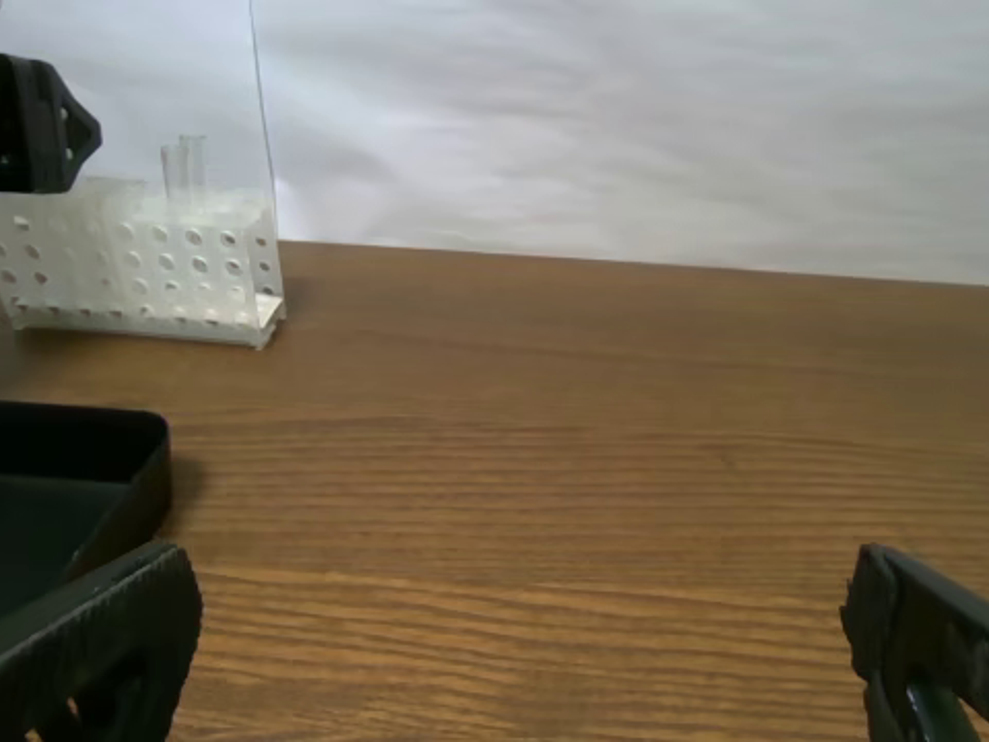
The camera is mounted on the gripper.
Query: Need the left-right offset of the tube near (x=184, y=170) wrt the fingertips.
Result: 0.23 meters left
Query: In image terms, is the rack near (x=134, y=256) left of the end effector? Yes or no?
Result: yes
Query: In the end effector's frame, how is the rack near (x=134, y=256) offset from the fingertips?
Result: 0.26 meters left / 0.07 meters down / 0.35 meters forward
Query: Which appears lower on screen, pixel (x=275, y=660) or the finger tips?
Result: pixel (x=275, y=660)
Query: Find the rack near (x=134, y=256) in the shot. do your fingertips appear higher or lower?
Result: lower
